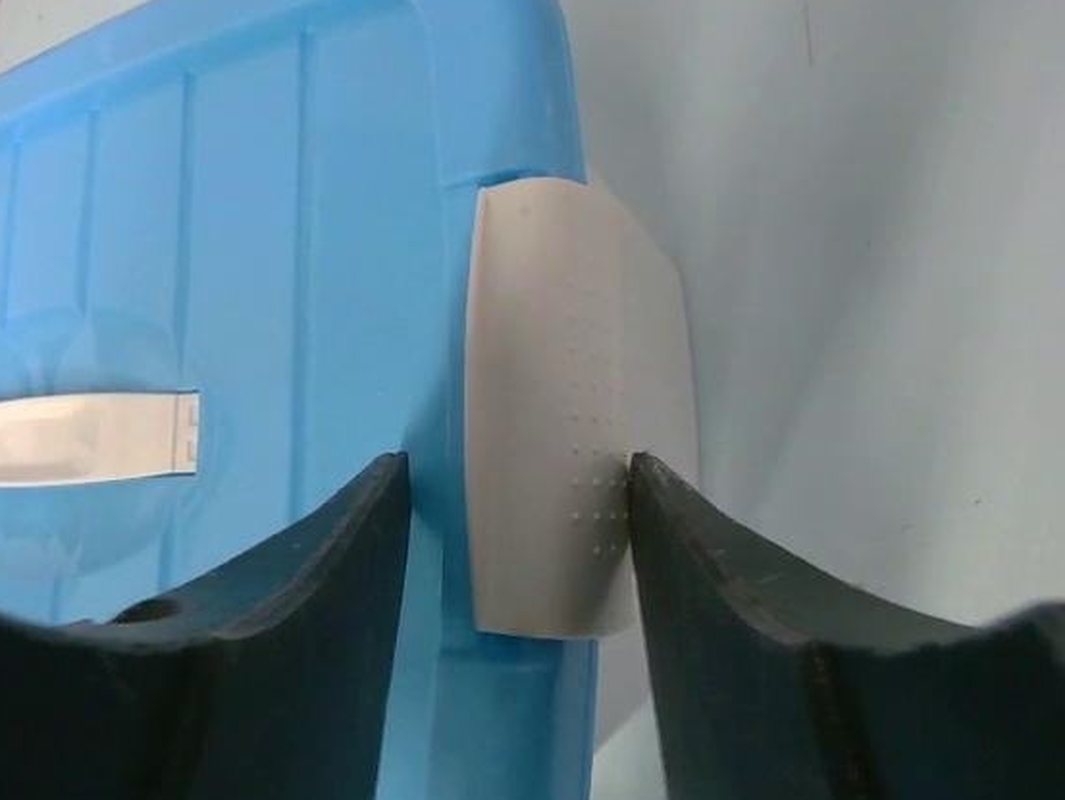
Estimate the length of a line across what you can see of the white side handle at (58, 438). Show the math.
Real size: about 2.4 cm
Endpoints: (56, 395), (61, 483)
Apparent size = sqrt((61 - 56)^2 + (483 - 395)^2) = 88 px
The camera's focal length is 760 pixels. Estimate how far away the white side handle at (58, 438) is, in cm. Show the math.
Distance from the camera = focal length * real size / apparent size = 760 * 2.4 / 88 = 20.7 cm
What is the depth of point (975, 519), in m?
0.257
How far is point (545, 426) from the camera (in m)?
0.129
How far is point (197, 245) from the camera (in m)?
0.185
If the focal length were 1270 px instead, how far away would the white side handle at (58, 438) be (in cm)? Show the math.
Distance from the camera = focal length * real size / apparent size = 1270 * 2.4 / 88 = 34.6 cm
